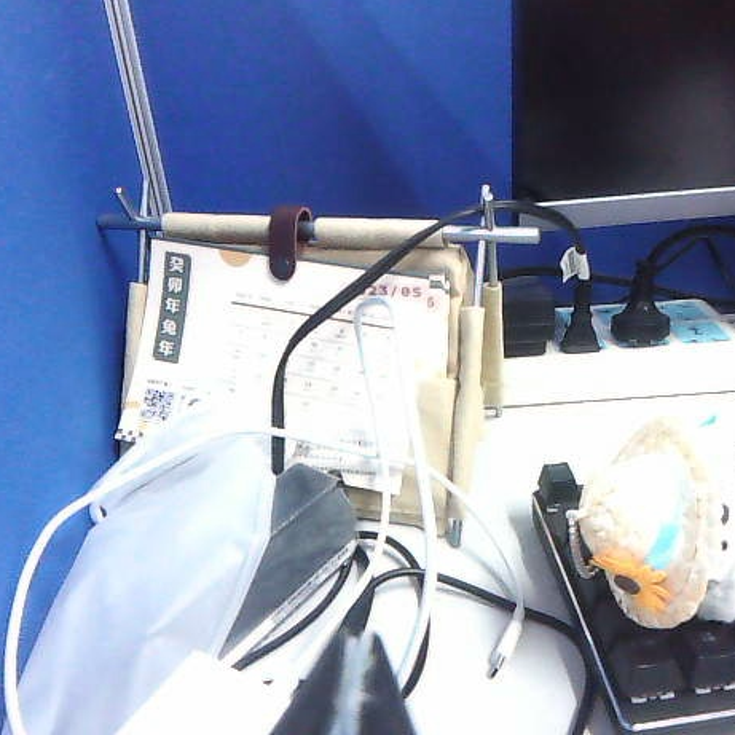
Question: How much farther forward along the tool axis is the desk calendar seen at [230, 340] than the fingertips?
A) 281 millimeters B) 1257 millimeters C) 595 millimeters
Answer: A) 281 millimeters

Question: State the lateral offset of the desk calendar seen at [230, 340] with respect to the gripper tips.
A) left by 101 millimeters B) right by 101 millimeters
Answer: A) left by 101 millimeters

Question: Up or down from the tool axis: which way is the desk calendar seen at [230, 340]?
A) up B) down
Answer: B) down

